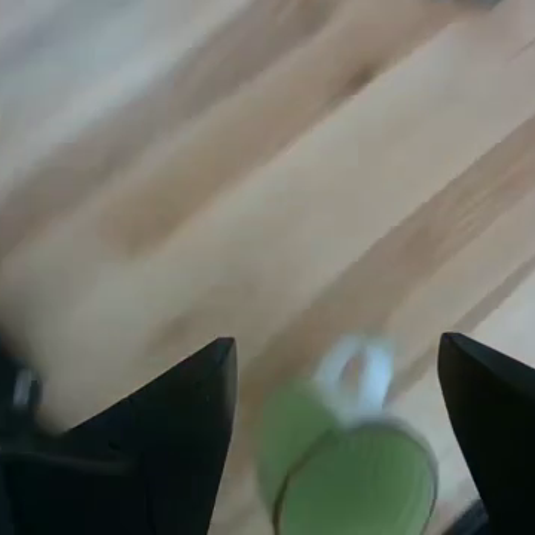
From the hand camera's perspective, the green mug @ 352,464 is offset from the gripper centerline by 118 millimeters down.
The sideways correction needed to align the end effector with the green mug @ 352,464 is 20 millimeters right.
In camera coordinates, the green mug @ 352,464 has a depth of 242 millimeters.
